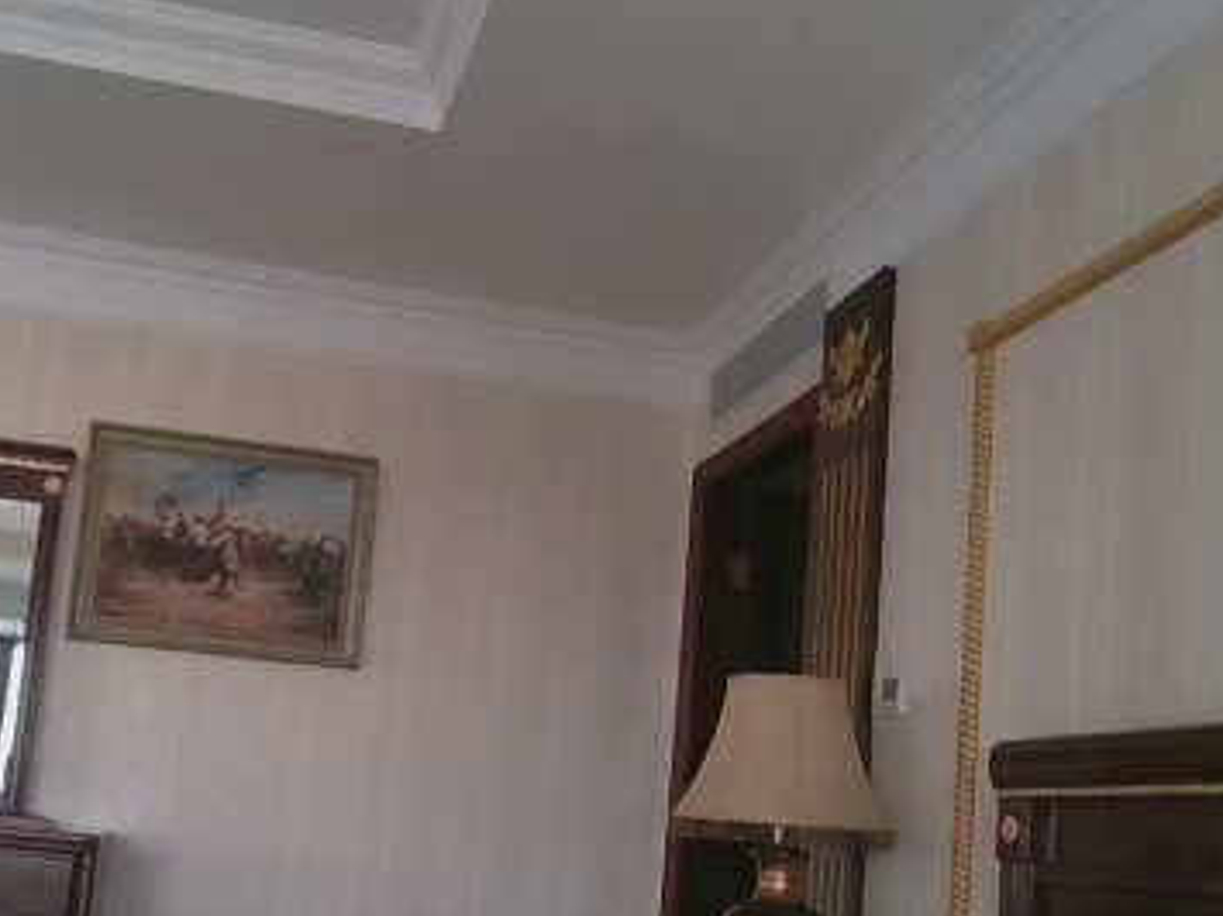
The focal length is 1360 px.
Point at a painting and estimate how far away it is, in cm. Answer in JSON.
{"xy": [222, 545], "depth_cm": 376.1}
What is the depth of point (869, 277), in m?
2.979
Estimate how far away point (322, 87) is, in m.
2.913
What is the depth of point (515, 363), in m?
3.996
